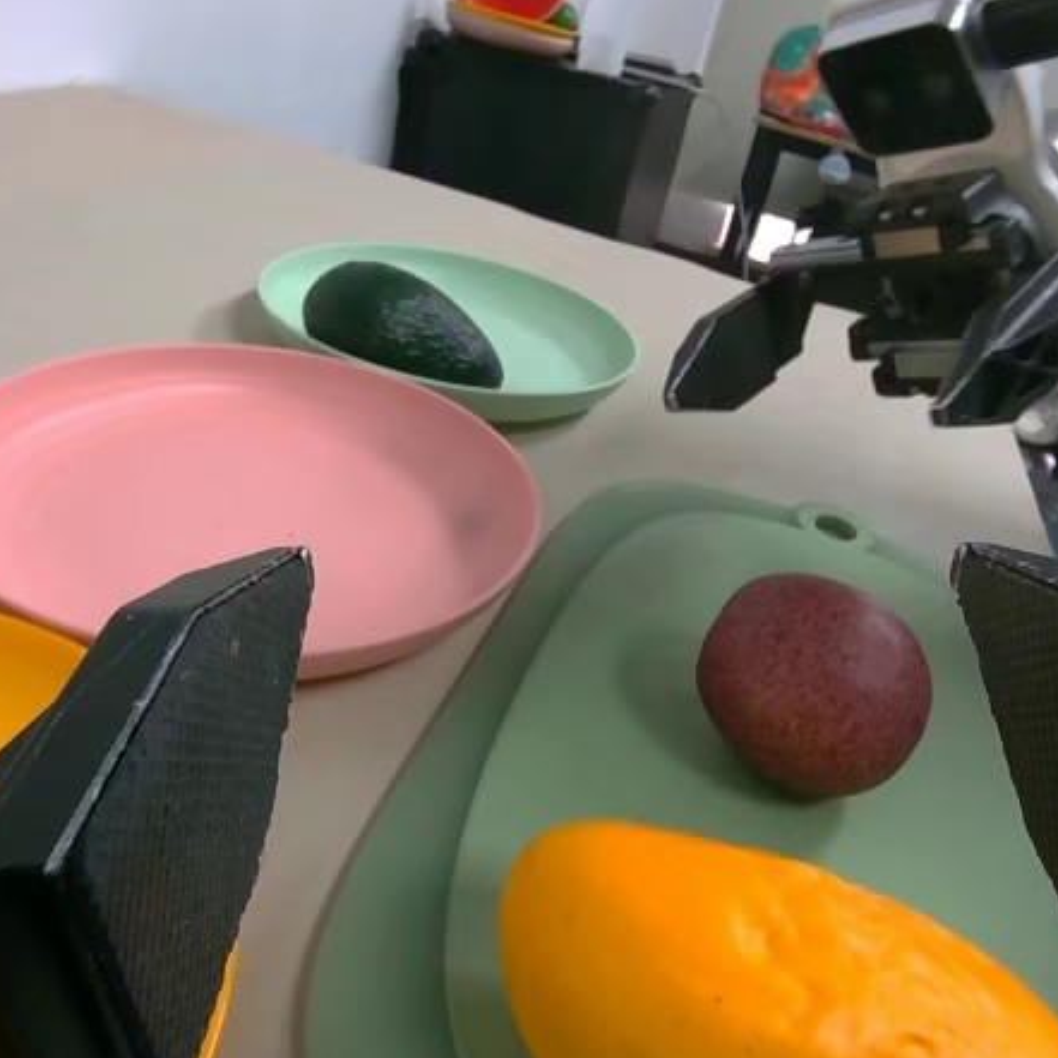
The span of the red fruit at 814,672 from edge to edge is 6.0 cm.
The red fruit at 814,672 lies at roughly 23.5 cm from the camera.
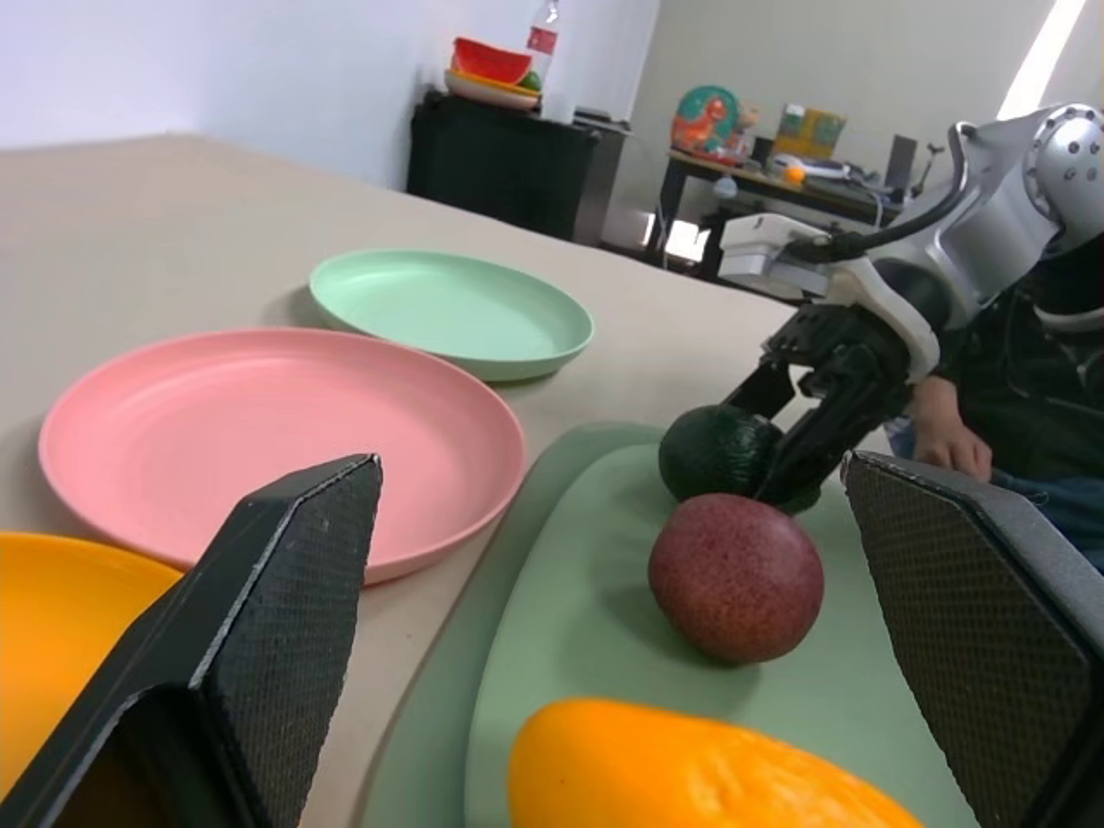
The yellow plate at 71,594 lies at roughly 20.2 cm from the camera.
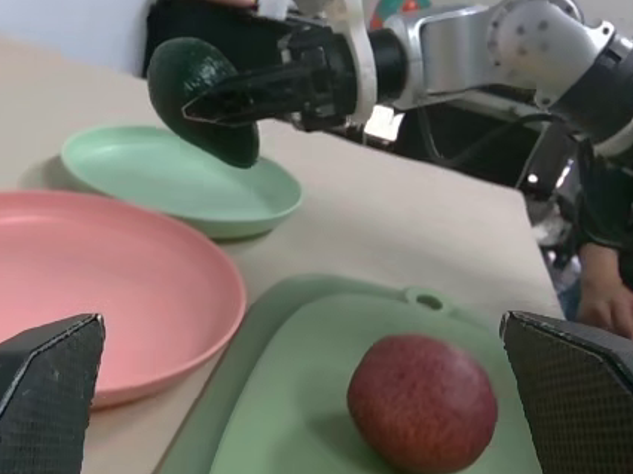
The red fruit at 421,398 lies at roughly 23.0 cm from the camera.
